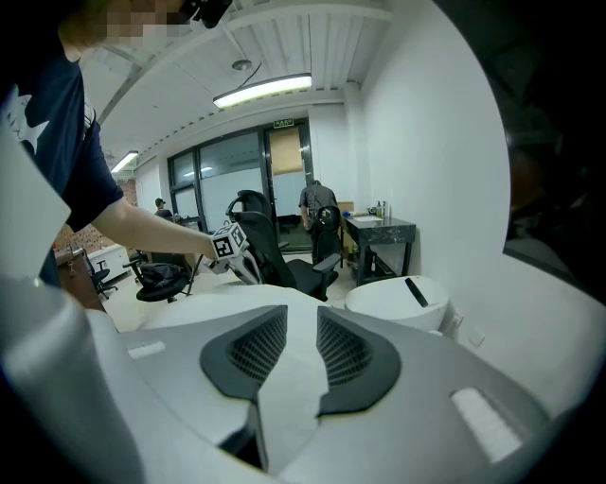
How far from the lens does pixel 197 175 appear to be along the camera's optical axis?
258.4 cm

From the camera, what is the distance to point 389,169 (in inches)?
51.70

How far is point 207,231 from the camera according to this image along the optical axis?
2956 millimetres

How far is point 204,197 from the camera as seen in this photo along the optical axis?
2.75m

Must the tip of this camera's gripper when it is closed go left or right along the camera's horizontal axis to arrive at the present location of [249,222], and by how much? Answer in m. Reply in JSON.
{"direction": "left", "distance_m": 0.265}

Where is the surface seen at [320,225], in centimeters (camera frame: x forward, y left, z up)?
(144.1, -15.9, 11.8)

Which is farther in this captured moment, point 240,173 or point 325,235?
point 240,173

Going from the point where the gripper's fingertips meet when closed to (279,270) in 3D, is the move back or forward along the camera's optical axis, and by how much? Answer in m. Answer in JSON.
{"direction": "forward", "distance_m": 0.626}

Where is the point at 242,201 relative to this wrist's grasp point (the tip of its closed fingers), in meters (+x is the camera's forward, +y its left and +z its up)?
(0.628, 0.332, 0.246)

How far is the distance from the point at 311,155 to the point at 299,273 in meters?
2.18

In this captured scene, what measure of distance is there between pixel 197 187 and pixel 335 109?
10.381ft

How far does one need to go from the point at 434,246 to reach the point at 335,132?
216.3 cm

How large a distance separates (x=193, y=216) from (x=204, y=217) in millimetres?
321

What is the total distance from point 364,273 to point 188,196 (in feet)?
12.51

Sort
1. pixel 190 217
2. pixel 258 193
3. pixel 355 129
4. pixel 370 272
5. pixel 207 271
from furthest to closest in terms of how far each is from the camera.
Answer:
pixel 190 217
pixel 207 271
pixel 355 129
pixel 370 272
pixel 258 193

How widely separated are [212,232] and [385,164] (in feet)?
11.38

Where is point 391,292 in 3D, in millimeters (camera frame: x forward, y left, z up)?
(822, -570, -367)

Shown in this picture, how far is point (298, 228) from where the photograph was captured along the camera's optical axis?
9.435 feet

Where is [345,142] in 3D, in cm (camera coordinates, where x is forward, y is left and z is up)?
(201.7, -65.0, 153.5)

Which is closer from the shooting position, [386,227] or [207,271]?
[386,227]

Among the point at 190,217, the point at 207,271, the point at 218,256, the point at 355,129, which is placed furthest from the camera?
the point at 190,217

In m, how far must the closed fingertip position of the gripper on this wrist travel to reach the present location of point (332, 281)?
1.03

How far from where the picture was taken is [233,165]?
8.330 ft

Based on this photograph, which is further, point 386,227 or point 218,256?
point 386,227

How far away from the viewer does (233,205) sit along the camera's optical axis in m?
0.70

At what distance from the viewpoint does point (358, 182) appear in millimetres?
1906

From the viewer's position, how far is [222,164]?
8.337 feet
